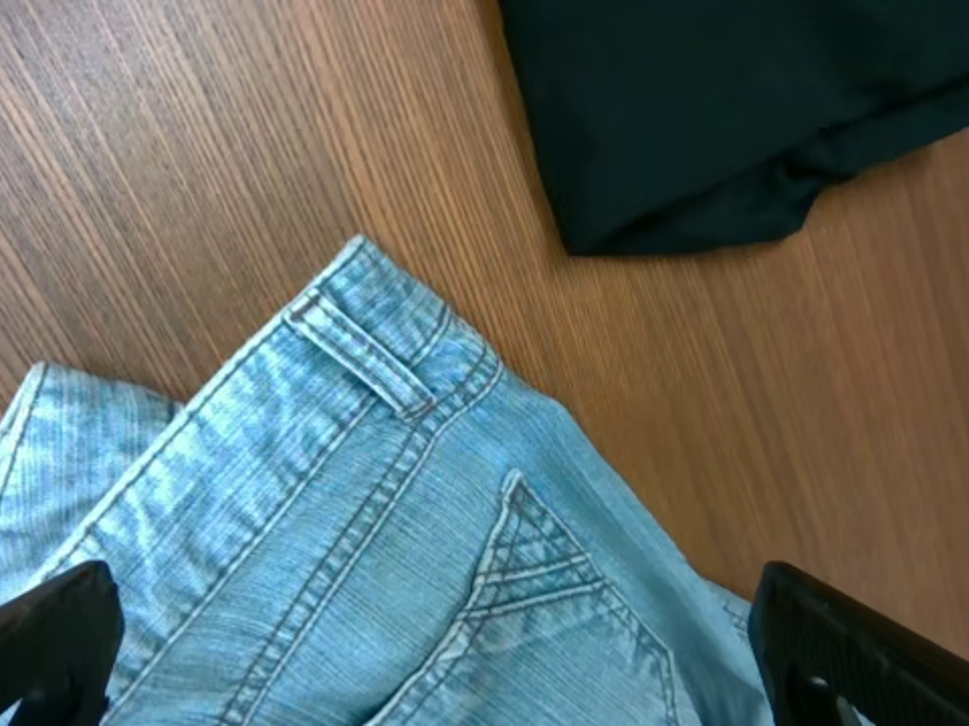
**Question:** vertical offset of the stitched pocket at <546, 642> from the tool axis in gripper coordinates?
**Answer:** 12.4 cm down

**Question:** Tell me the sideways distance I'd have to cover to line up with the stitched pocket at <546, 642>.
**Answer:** 3.9 cm to the right

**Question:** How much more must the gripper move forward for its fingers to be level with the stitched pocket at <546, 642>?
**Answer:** 9.9 cm

